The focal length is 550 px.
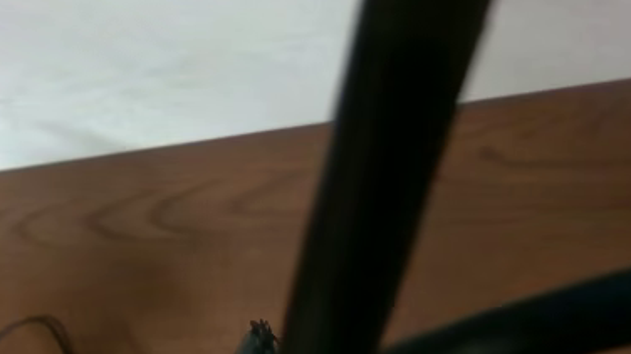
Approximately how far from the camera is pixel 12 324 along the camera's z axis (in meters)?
0.67

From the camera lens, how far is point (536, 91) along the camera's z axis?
65.4 cm

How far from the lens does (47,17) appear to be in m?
0.54

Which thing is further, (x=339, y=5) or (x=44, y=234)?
(x=44, y=234)

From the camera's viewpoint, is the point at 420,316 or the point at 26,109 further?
the point at 26,109

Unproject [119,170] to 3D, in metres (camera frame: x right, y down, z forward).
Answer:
(-0.275, -0.010, 0.750)

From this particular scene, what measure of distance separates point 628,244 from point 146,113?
554 millimetres

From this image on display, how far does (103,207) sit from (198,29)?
1.007 feet

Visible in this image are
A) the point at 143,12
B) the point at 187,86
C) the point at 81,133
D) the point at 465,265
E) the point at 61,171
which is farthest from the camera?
the point at 61,171

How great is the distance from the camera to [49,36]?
22.01 inches

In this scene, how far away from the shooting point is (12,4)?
1.712 feet

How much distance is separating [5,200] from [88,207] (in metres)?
0.15

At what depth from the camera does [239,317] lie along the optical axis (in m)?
0.60

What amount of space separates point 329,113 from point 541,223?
27.5 centimetres

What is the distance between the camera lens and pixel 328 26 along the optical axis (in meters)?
0.56

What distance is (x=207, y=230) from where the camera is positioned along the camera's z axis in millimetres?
670

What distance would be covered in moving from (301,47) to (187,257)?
285mm

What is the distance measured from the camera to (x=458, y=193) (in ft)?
2.02

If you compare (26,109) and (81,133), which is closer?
(26,109)

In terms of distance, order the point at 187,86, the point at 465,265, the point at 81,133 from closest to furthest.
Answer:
the point at 465,265, the point at 187,86, the point at 81,133

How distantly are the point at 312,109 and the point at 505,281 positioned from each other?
0.973ft

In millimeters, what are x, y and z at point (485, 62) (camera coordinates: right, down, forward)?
(188, -127, 617)

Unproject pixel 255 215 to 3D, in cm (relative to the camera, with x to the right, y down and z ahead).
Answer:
(-7.3, 4.7, 66.4)
